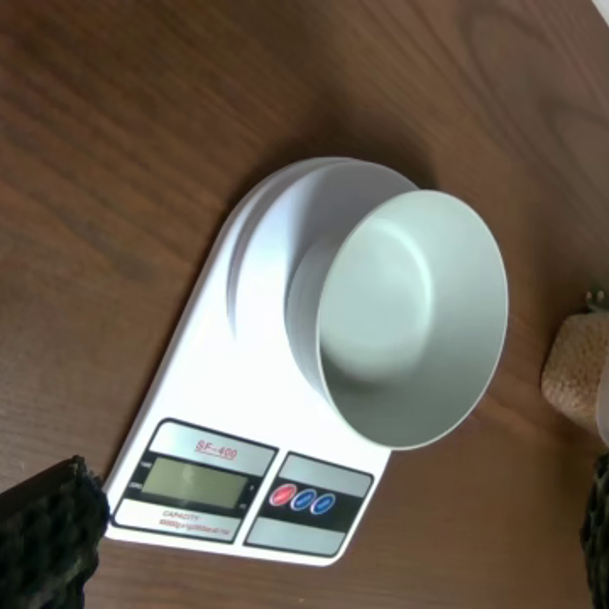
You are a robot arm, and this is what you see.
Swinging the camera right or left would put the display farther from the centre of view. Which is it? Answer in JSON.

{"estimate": "right"}

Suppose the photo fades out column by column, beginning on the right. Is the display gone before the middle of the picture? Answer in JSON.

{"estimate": "no"}

